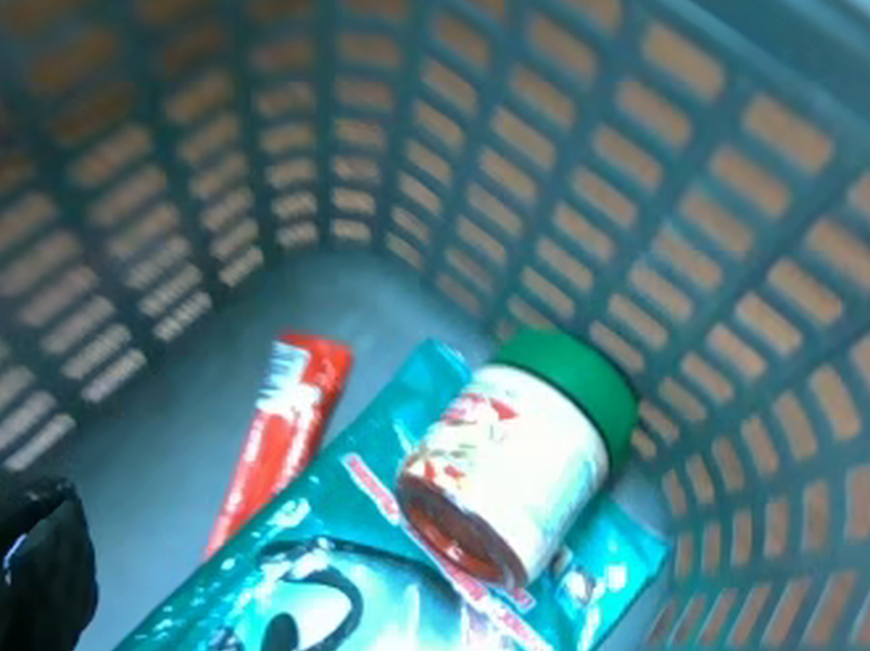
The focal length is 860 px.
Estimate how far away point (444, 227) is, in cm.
36.5
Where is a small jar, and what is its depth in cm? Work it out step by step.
Location: (518, 454)
Endpoints: (443, 557), (596, 352)
Apparent size = sqrt((596 - 443)^2 + (557 - 352)^2) = 256 px
Real size ≈ 9.9 cm
Distance = focal length * real size / apparent size = 860 * 9.9 / 256 = 33.3 cm
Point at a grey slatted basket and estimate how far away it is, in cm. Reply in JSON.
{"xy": [254, 6], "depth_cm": 26.4}
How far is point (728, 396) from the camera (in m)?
0.308
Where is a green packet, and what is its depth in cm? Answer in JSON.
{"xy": [325, 604], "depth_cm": 32.5}
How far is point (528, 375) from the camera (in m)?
0.335
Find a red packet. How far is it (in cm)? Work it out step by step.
Location: (307, 359)
Endpoints: (247, 441), (307, 461)
Apparent size = sqrt((307 - 247)^2 + (461 - 441)^2) = 63 px
Real size ≈ 2.6 cm
Distance = focal length * real size / apparent size = 860 * 2.6 / 63 = 35.5 cm
